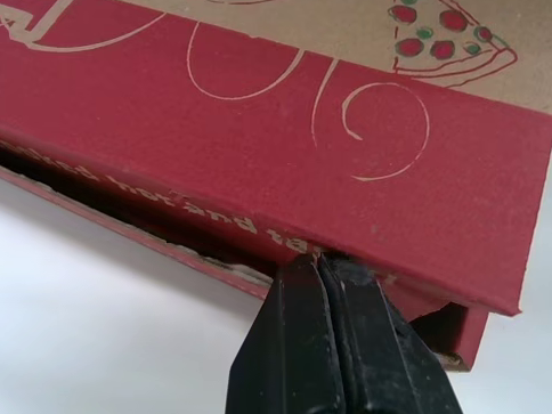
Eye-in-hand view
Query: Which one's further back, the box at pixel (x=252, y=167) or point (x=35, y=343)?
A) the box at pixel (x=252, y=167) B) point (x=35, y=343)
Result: B
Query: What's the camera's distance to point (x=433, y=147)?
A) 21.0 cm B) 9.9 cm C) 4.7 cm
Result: B
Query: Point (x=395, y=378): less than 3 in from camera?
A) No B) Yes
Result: B
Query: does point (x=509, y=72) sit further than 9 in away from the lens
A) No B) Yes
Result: A
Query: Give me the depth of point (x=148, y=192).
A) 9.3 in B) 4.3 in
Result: B
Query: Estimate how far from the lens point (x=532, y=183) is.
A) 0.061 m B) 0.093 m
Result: B
